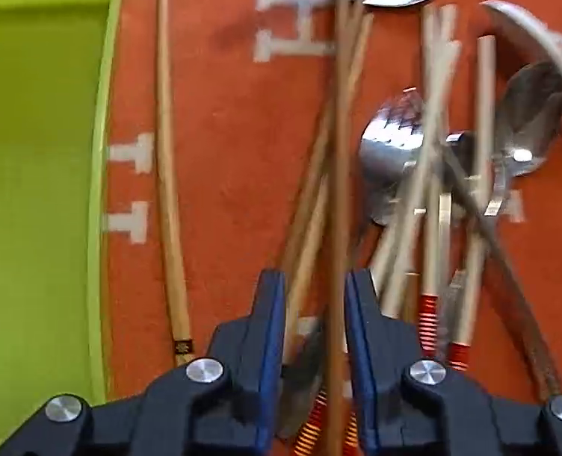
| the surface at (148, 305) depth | 17.3 centimeters. |
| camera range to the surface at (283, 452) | 17.1 centimeters. |
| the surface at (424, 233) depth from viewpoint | 19.1 centimeters. |
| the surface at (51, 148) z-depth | 17.2 centimeters. |
